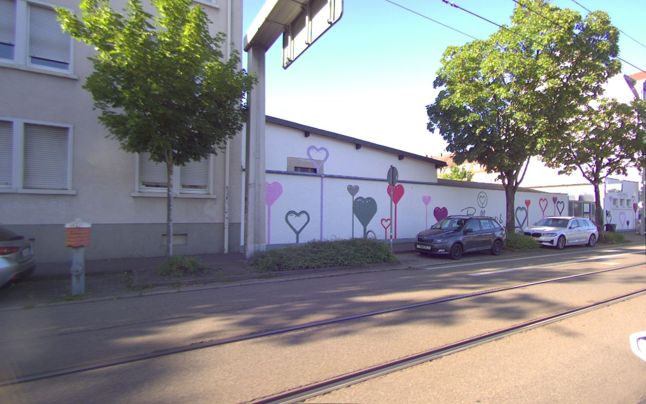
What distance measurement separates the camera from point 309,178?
13000 millimetres

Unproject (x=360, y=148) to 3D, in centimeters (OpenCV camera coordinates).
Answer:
(156, -237, 1471)

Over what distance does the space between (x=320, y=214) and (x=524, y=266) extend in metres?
7.12

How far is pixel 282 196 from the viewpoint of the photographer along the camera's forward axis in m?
12.4

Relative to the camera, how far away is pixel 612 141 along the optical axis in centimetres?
2009

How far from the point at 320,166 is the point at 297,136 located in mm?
1479

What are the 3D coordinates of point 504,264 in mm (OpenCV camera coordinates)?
(5288, 1702, 9794)

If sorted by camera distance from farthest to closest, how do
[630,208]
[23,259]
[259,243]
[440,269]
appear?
[630,208] → [259,243] → [440,269] → [23,259]

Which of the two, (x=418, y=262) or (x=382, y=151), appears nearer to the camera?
(x=418, y=262)

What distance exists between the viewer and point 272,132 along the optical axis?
41.4 ft

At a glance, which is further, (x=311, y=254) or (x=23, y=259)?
(x=311, y=254)

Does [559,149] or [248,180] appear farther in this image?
[559,149]

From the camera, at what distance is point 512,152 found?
14618 millimetres

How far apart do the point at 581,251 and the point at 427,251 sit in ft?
20.6

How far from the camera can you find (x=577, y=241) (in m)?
18.0

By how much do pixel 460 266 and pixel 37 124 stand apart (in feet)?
40.4

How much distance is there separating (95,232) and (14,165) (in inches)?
95.7

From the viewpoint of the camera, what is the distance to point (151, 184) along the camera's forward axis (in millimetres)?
10376

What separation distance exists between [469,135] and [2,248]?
48.3 feet

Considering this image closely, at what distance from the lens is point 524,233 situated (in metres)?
15.2

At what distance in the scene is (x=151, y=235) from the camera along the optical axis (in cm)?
1021

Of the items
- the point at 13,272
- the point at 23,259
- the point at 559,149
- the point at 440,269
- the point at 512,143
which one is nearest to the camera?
the point at 13,272

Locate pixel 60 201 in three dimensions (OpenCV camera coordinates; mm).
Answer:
(-7258, -70, 9075)
